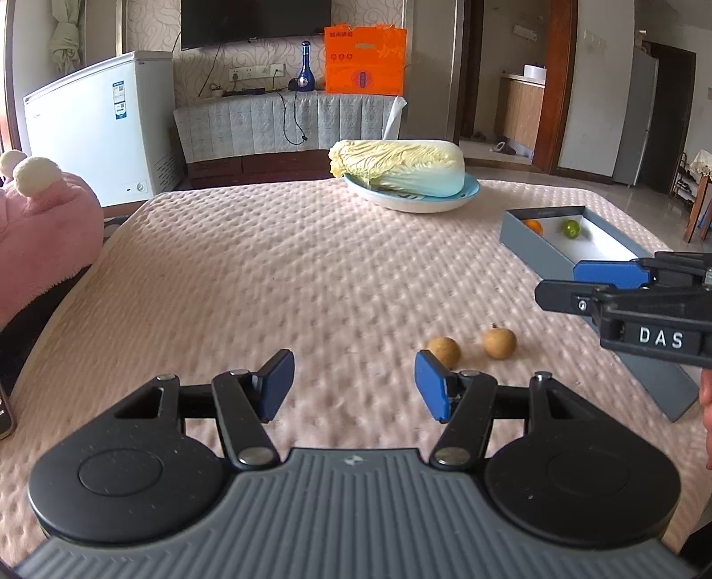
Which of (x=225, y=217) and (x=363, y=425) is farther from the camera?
(x=225, y=217)

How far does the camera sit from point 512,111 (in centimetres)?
279.1

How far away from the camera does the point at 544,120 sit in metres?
2.210

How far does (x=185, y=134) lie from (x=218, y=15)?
2.595ft

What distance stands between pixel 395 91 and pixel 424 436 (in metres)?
1.711

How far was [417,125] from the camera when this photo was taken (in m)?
2.001

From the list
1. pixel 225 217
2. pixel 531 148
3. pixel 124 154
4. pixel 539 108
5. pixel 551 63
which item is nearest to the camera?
pixel 225 217

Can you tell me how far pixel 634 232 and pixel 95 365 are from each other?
784 mm

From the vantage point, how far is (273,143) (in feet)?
5.249

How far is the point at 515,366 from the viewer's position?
0.748 feet

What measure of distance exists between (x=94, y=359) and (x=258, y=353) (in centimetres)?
14.8

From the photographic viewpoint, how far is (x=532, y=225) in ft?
1.185

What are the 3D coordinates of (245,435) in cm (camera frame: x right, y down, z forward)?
(-2.4, 3.5, 6.6)

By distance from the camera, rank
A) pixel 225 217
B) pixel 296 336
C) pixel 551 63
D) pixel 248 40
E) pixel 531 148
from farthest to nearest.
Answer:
1. pixel 531 148
2. pixel 551 63
3. pixel 248 40
4. pixel 225 217
5. pixel 296 336

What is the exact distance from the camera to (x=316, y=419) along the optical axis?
19.3 cm

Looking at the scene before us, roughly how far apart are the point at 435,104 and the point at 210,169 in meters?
1.452

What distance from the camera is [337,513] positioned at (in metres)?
0.045

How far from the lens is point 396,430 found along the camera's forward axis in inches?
7.40

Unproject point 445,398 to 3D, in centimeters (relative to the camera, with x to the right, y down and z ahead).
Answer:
(2.9, 3.9, 10.1)

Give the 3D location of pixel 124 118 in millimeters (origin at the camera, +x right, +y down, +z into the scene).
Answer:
(-1104, -772, 1172)

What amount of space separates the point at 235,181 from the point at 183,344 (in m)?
1.664

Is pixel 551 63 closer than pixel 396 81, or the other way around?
pixel 396 81

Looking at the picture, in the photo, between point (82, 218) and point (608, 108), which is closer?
point (82, 218)
